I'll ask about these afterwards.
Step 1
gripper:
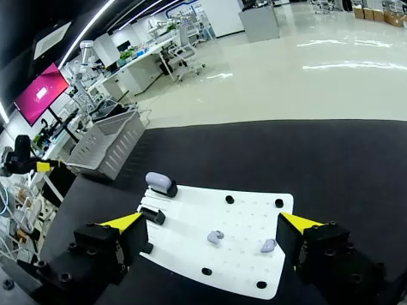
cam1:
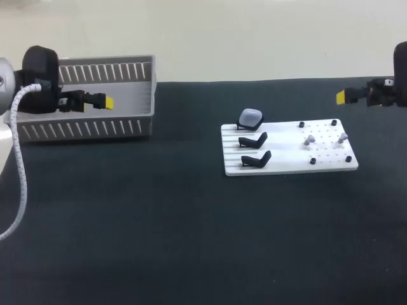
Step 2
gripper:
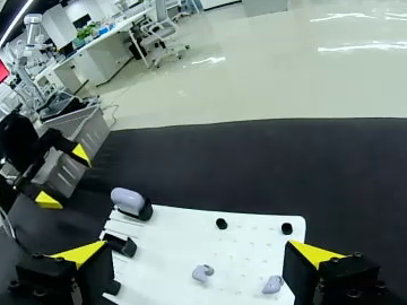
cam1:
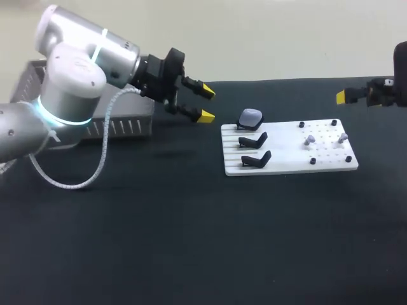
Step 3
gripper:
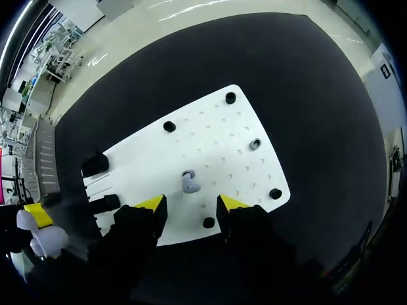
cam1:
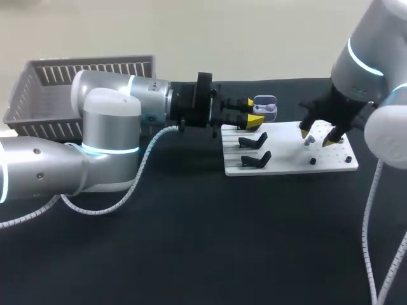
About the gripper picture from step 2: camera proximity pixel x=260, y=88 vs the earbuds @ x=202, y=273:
the earbuds @ x=202, y=273
